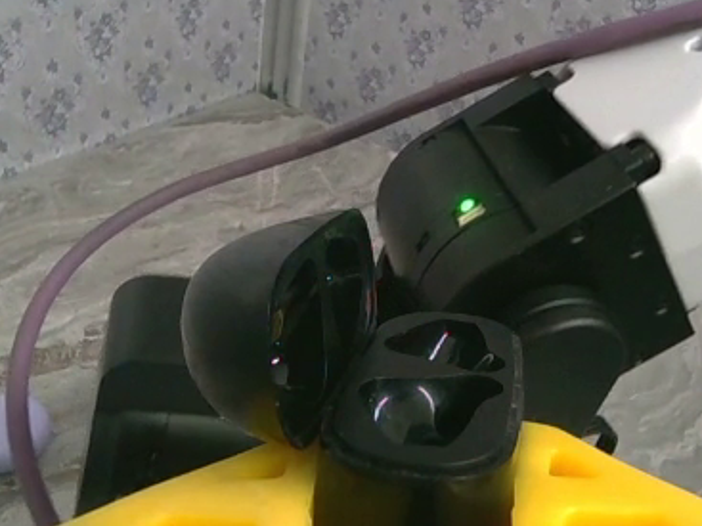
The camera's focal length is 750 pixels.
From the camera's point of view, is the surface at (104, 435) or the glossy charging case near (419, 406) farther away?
the surface at (104, 435)
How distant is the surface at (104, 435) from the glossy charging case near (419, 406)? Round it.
6 inches
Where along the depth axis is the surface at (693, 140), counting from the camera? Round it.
6 inches
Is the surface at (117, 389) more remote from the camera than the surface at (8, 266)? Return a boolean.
false
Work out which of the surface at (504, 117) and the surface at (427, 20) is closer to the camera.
the surface at (504, 117)
